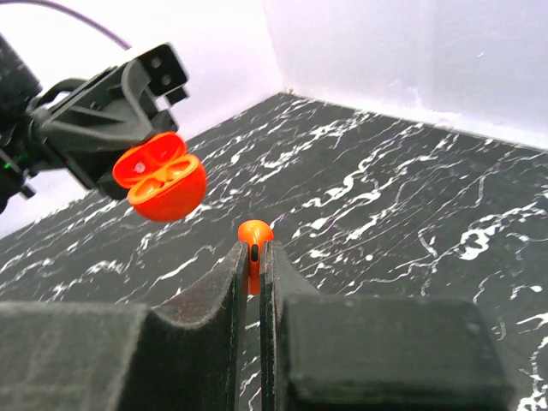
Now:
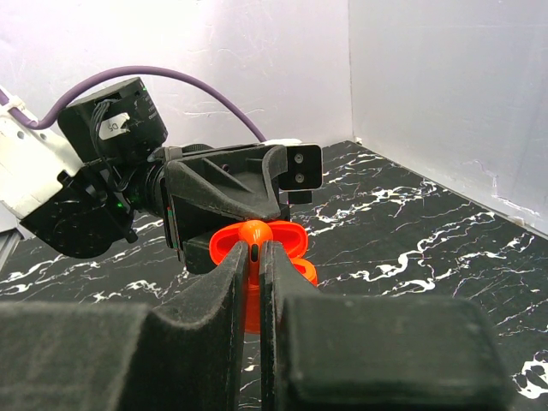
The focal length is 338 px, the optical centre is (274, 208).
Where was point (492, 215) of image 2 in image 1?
[420, 126]
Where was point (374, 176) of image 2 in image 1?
[310, 118]
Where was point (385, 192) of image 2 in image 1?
[323, 128]
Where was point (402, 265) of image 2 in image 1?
[347, 186]
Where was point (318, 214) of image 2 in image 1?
[263, 162]
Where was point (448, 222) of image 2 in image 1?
[383, 140]
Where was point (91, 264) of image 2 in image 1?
[42, 263]
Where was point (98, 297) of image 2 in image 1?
[58, 289]
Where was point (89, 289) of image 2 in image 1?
[47, 284]
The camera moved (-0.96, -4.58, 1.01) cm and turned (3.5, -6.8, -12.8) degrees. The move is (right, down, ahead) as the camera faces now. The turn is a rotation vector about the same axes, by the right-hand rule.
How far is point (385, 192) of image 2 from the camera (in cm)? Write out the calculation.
In image 1: (323, 128)
Lens distortion: small
Corrected for the turn = (323, 128) rotated by (-3.5, 6.8, 12.8) degrees = (378, 165)
Shift in y = 165 - 192 = -27 px
Pixels from centre = 165 - 208 = -43 px
Depth = (focal length * move down - pixels from centre * move ahead) / shift = (338 * (-4.58) - (-43) * 1.01) / (-27) = (-1548.04 - (-43.43)) / (-27) = -1504.61 / (-27) = 55.7 cm
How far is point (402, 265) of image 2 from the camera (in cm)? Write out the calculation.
In image 1: (347, 186)
Lens distortion: small
Corrected for the turn = (347, 186) rotated by (-3.5, 6.8, 12.8) degrees = (391, 228)
Shift in y = 228 - 265 = -37 px
Pixels from centre = 228 - 208 = 20 px
Depth = (focal length * move down - pixels from centre * move ahead) / shift = (338 * (-4.58) - 20 * 1.01) / (-37) = (-1548.04 - 20.2) / (-37) = -1568.24 / (-37) = 42.4 cm
